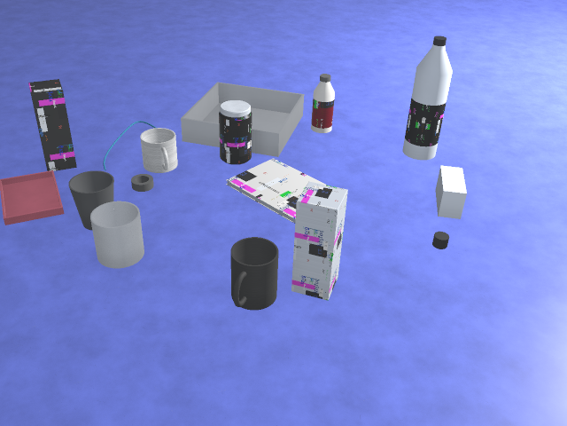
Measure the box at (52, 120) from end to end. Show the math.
Real size ≈ 21.1 cm
Endpoints: (44, 81), (62, 169)
Size in the image = √((62 − 44)² + (169 − 81)²) = 90 px
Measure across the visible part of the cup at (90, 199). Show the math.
Real size ≈ 7.9 cm
Endpoints: (76, 205), (114, 191)
Size in the image = √((114 − 76)² + (205 − 191)²) = 40 px
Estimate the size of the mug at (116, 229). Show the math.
Real size ≈ 13.3 cm
Endpoints: (113, 201), (122, 267)
Size in the image = √((122 − 113)² + (267 − 201)²) = 67 px
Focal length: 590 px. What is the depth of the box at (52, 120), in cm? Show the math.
Depth = focal length × real size / size in the image = 590 × 21.1 / 90 = 138.3 cm
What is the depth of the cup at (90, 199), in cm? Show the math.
Depth = focal length × real size / size in the image = 590 × 7.9 / 40 = 116.5 cm
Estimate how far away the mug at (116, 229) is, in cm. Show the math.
Depth = focal length × real size / size in the image = 590 × 13.3 / 67 = 117.1 cm
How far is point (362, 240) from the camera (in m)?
1.25
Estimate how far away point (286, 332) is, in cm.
101.9
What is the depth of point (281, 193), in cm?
137.2
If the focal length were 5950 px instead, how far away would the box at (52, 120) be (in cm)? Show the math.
Depth = focal length × real size / size in the image = 5950 × 21.1 / 90 = 1394.9 cm
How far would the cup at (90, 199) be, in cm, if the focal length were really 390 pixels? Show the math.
Depth = focal length × real size / size in the image = 390 × 7.9 / 40 = 77.0 cm
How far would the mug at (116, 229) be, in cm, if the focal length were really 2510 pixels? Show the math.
Depth = focal length × real size / size in the image = 2510 × 13.3 / 67 = 498.3 cm
